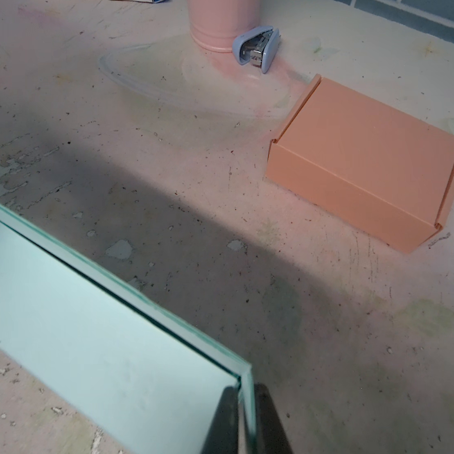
Q1. check: width of the closed orange box at 364,162 < 7.2 centimetres? Return a boolean.
A1. False

Q2. So how far away from us is the table at 224,222 in this picture, in centimeters? No need to be exact. Use a full sentence.
A2. In camera coordinates, the table at 224,222 has a depth of 26 centimetres.

Q3. Out of the light-blue paper box at 79,324 and the closed orange box at 364,162, which is closer in? Use a full sentence.
A3. Of the light-blue paper box at 79,324 and the closed orange box at 364,162, the one in front from the camera's view is the light-blue paper box.

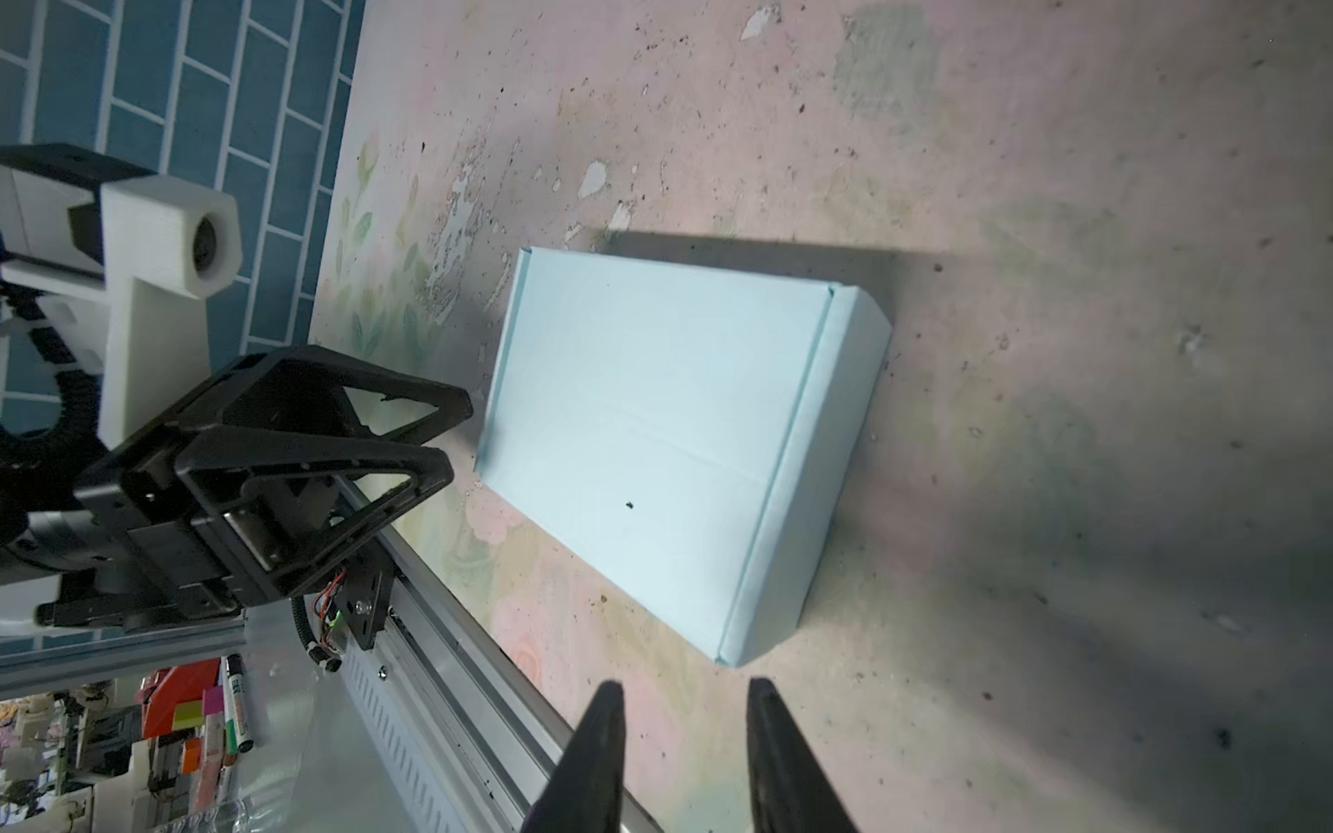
Q4. check: width of the box at 671,433 < 17 centimetres? Return a boolean.
A4. True

Q5. So how far away from us is the box at 671,433 in this picture, in centimeters? No need to be exact. Use a full sentence.
A5. In camera coordinates, the box at 671,433 has a depth of 15 centimetres.

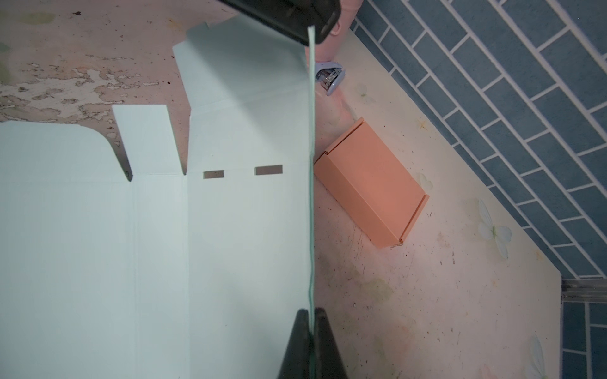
Q6. So how far away from us is the closed orange box at 371,194 in this picture, in centimeters? No need to be exact. Use a full sentence.
A6. In camera coordinates, the closed orange box at 371,194 has a depth of 29 centimetres.

